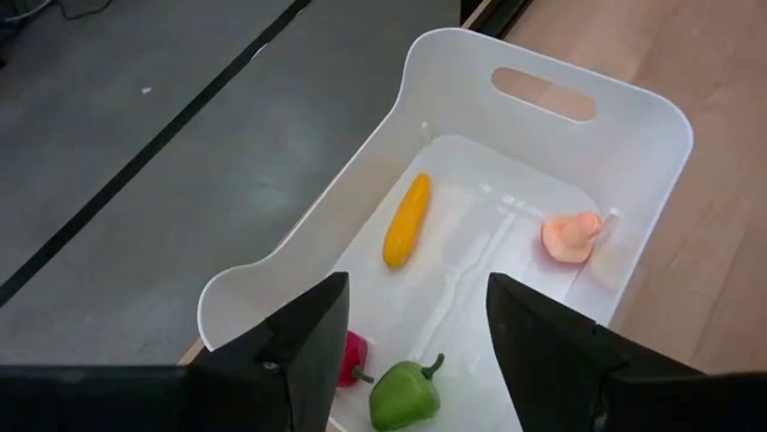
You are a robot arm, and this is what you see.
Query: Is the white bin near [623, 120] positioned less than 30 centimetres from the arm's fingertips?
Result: Yes
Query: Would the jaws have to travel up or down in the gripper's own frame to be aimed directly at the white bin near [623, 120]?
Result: Up
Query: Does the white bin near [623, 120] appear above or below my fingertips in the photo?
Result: Above
